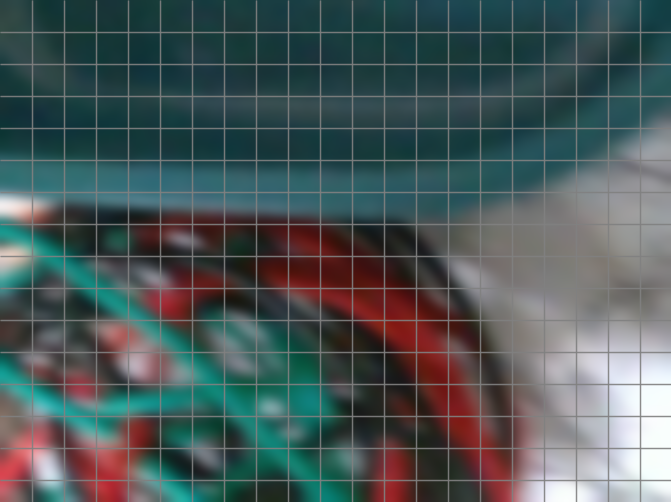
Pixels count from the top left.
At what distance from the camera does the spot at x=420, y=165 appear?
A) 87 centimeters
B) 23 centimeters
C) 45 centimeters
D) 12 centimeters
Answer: D)
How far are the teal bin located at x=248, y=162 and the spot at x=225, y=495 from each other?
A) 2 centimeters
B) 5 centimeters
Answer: B)
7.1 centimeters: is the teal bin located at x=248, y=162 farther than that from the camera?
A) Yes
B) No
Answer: A)
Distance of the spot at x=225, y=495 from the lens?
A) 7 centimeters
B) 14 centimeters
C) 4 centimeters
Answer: B)
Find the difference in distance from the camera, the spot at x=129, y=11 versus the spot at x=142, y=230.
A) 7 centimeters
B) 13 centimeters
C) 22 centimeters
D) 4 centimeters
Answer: D)
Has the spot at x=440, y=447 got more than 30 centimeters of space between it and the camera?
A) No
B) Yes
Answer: A)
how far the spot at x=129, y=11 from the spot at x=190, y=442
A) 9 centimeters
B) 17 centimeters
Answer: A)
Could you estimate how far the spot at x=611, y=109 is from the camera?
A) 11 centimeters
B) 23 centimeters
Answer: A)
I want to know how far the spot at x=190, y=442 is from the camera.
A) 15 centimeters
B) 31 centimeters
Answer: A)
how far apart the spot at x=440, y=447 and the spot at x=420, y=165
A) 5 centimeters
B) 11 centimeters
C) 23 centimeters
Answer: A)
